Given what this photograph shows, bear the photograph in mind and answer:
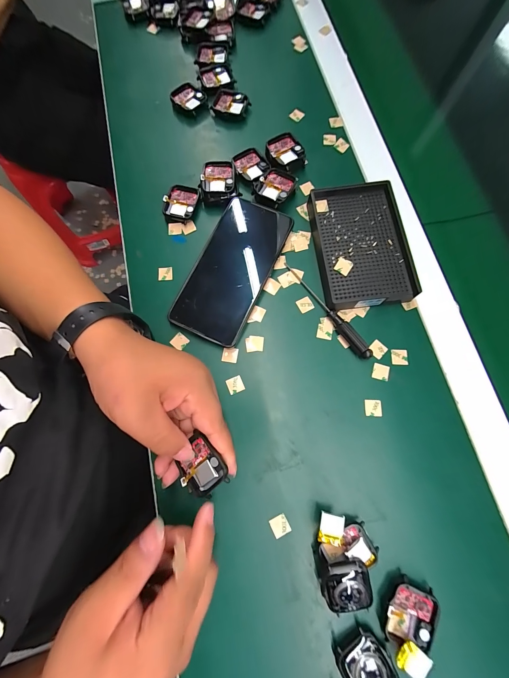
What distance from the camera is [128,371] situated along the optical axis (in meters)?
0.196

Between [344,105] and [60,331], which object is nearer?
[60,331]

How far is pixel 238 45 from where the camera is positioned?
0.388 m

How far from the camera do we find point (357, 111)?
39.2 cm

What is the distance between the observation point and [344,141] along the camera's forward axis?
341mm

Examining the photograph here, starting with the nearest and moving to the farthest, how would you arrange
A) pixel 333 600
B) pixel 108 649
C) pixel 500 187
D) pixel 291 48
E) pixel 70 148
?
pixel 108 649
pixel 333 600
pixel 291 48
pixel 70 148
pixel 500 187

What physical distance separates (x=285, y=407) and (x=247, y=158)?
0.974 feet

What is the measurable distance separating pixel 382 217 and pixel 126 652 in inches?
16.18

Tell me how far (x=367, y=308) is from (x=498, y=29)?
77.0 centimetres

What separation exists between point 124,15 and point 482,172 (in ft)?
3.429

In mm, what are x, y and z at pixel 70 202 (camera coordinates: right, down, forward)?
(-792, -589, 1169)

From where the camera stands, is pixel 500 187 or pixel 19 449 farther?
pixel 500 187

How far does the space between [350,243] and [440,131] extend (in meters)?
0.827

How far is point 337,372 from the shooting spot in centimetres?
27.5

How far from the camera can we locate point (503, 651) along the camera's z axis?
207 millimetres

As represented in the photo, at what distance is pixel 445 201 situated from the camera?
1.006m

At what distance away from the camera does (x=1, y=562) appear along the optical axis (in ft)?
0.605

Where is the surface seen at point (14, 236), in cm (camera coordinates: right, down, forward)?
(-21.6, -9.2, 24.5)

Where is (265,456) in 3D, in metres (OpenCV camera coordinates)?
(0.011, 0.111, 0.257)

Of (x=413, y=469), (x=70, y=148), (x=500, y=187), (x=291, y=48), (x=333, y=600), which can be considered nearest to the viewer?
(x=333, y=600)

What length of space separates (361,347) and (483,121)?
0.945 meters

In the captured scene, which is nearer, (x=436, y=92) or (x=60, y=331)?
(x=60, y=331)

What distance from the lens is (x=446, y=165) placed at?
890 millimetres
